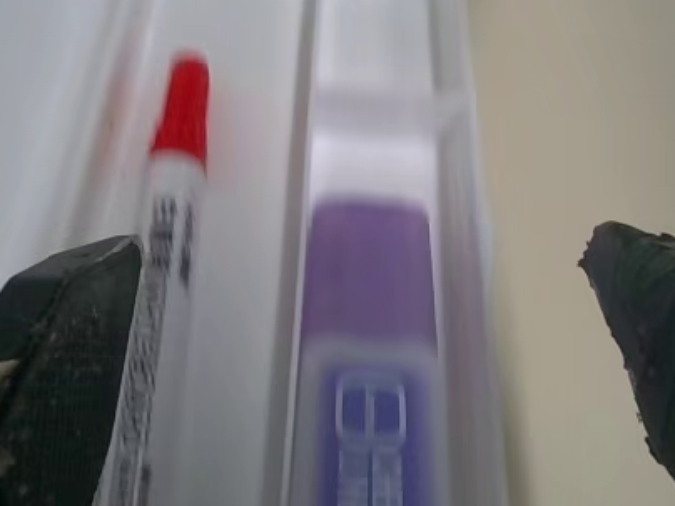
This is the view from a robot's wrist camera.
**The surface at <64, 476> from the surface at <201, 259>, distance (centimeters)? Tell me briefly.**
Around 7.5 centimetres, point to point.

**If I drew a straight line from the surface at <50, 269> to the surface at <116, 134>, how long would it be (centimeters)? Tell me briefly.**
7.8 centimetres

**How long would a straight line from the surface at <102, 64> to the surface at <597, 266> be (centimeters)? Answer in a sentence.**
I get 12.2 centimetres.

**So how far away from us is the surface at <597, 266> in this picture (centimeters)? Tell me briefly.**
Somewhere near 10.2 centimetres.

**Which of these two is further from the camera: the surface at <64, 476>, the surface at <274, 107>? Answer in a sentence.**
I'd go with the surface at <274, 107>.

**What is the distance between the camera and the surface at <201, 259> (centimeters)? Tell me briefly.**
Roughly 14.4 centimetres.

